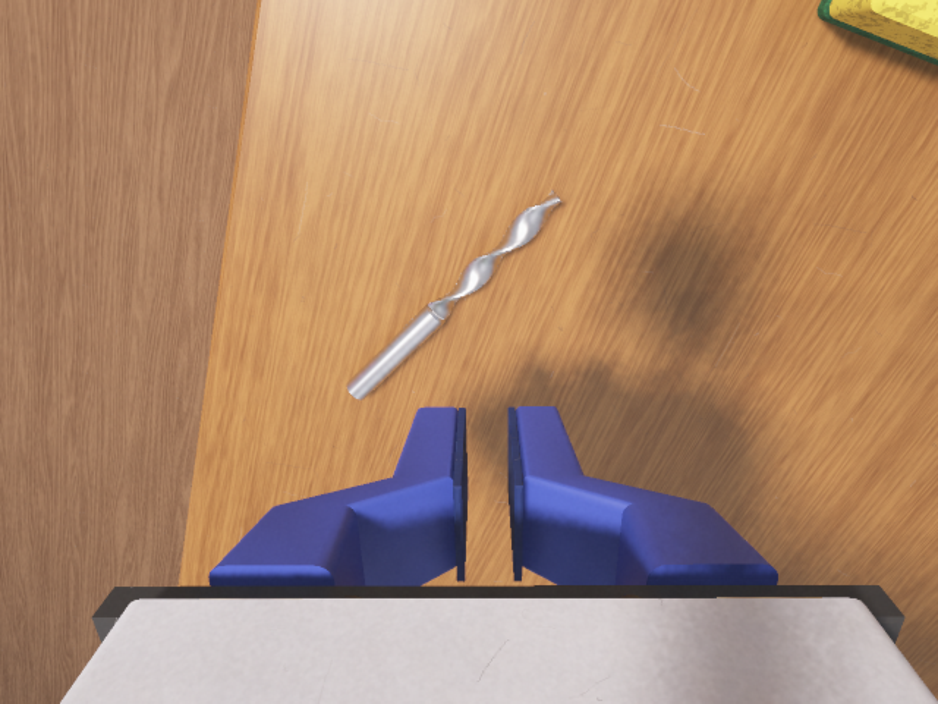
fingertips → the drill bit ... 4.0 inches.
lateral correction for the spot at pixel (257,15) ... Left.
required lateral move for the spot at pixel (434,214) ... Left.
